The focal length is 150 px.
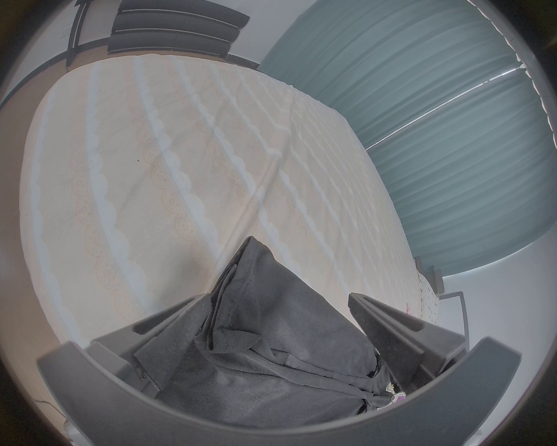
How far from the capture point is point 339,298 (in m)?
0.23

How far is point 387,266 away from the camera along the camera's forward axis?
0.45 meters

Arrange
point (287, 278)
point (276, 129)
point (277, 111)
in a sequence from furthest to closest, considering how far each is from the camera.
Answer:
point (277, 111)
point (276, 129)
point (287, 278)

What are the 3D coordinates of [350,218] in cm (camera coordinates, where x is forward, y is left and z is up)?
(34.2, -17.5, 1.1)

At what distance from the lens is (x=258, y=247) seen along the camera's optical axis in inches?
5.97

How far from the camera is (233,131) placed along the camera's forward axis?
20.1cm

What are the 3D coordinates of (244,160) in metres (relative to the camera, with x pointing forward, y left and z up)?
(0.195, 0.045, 0.085)

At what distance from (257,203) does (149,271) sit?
0.13 m

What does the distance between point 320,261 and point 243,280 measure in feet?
0.46

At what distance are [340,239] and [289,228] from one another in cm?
13.6

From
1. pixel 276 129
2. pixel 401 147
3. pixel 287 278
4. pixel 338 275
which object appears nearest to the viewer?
pixel 287 278

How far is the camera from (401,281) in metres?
0.56

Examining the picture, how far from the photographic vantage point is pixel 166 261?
105mm

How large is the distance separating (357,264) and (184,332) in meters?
0.34

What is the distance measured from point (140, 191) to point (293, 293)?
0.19 meters

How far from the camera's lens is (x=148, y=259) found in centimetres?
9.6

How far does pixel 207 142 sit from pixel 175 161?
0.175 feet

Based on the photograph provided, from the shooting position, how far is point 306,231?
227 mm

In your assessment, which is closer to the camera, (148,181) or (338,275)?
(148,181)

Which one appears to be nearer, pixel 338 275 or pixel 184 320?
pixel 184 320

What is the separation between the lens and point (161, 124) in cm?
13.0

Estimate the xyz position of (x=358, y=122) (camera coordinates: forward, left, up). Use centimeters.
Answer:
(117.1, -77.7, 96.9)

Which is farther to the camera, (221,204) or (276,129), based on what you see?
(276,129)
